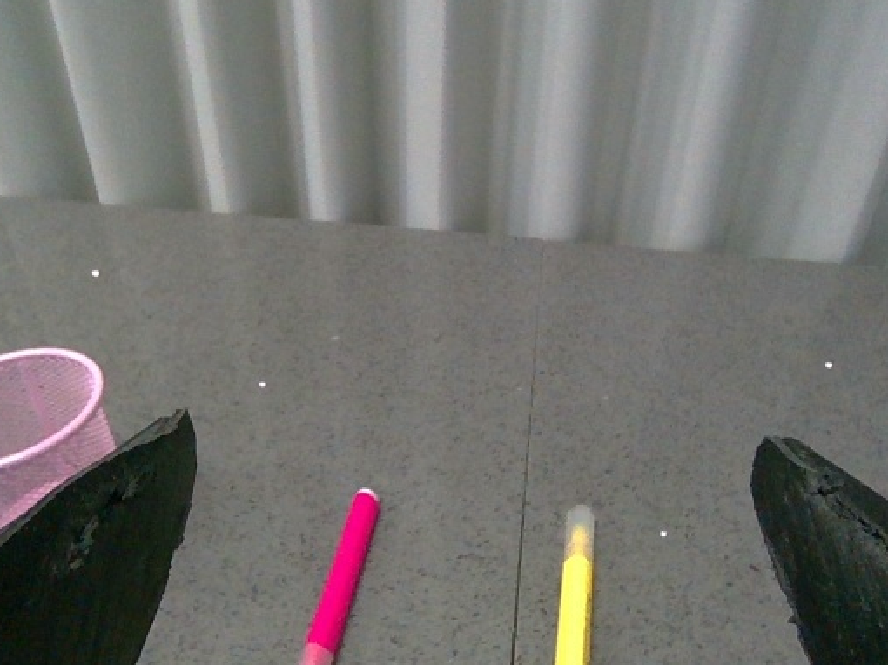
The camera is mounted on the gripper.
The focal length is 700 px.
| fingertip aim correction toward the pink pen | Left 5 cm and down 23 cm. |
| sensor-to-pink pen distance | 32 cm. |
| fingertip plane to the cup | 22 cm. |
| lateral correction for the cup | Left. |
